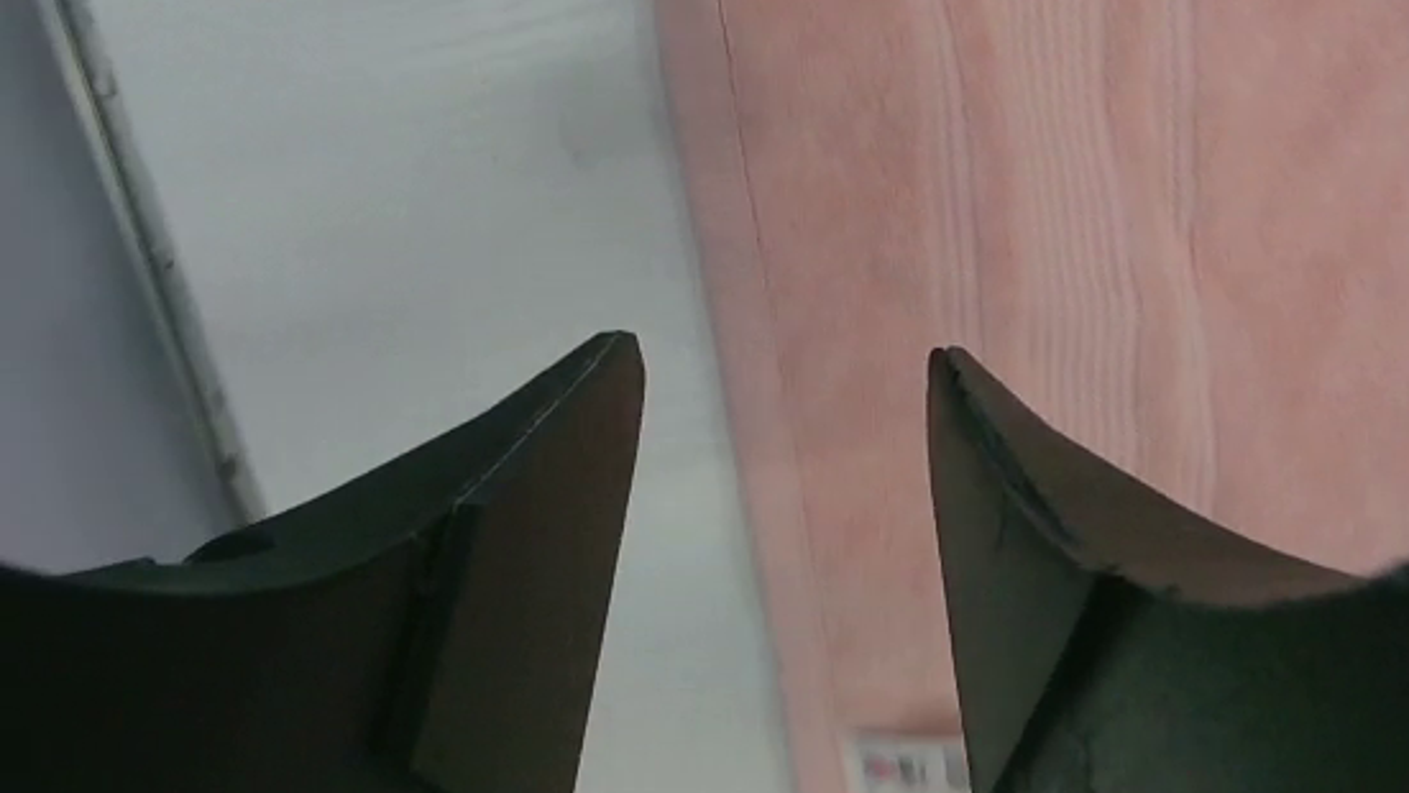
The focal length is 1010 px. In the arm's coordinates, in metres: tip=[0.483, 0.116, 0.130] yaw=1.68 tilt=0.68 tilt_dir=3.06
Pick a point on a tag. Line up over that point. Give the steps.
Tag: at (893, 768)
Going straight down, the gripper lands at: (734, 226)
Error right in the image ≈ 0.047 m
Error up in the image ≈ -0.170 m
Image right, in the arm's axes = (cos(yaw), sin(yaw)) = (cos(1.68), sin(1.68)) = (-0.109, 0.994)
Image up, in the arm's axes = (-sin(yaw), cos(yaw)) = (-0.994, -0.109)
Move = error right * image right + error up * image up = 0.047 * (-0.109, 0.994) + (-0.170) * (-0.994, -0.109) = (0.164, 0.065) m
New position = tip + move = (0.483, 0.116) + (0.164, 0.065) = (0.647, 0.181) m
Length of the move = sqrt(0.164^2 + 0.065^2) = 0.176 m
Lined up before the move (within 0.02 m)? 0.176 >= 0.02, so no
